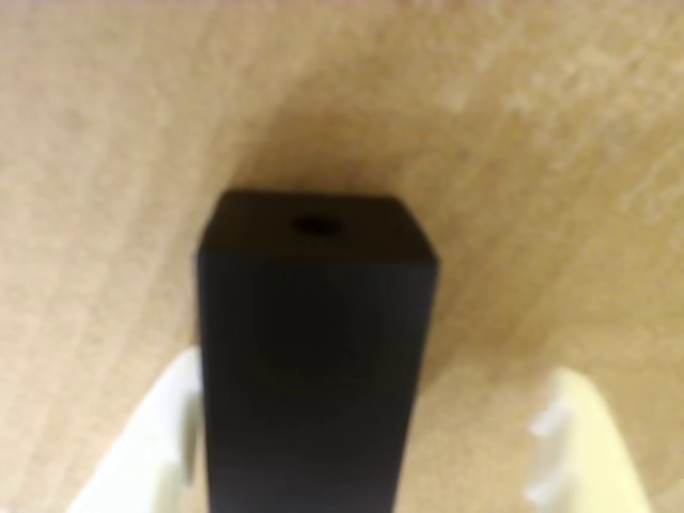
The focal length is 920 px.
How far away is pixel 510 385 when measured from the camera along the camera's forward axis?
0.411 ft

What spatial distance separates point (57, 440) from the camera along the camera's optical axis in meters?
0.120

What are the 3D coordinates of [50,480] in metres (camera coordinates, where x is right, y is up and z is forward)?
(-0.039, -0.032, 0.124)

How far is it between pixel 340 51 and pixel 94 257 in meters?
0.037

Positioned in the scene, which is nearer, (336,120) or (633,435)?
(336,120)

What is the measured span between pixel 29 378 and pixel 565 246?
69 millimetres

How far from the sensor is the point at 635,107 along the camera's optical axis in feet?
0.349

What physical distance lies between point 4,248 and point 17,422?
0.026 metres

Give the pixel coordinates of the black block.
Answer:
(315, 353)

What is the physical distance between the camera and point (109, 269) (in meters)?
0.108

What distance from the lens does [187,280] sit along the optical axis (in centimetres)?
11.0

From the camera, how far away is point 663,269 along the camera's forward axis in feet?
0.389

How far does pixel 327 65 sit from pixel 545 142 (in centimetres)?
2.8

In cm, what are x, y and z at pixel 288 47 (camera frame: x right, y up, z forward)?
(-0.5, 2.1, 9.7)

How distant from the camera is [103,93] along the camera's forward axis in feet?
0.318

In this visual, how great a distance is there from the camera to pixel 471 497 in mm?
136
